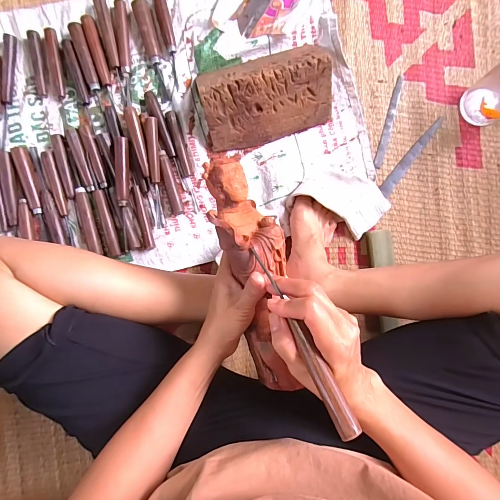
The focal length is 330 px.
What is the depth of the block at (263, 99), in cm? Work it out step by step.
Edge pixels: (202, 113), (332, 77)
Actual span: about 21.6 cm
Span in the image = sqrt((332 - 202)^2 + (113 - 77)^2) = 135 px
Distance = focal length * actual span / span in the image = 330 * 21.6 / 135 = 52.8 cm
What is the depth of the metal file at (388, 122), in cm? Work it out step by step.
Edge pixels: (402, 75), (376, 169)
Actual span: about 17.1 cm
Span in the image = sqrt((402 - 376)^2 + (169 - 75)^2) = 98 px
Distance = focal length * actual span / span in the image = 330 * 17.1 / 98 = 57.6 cm
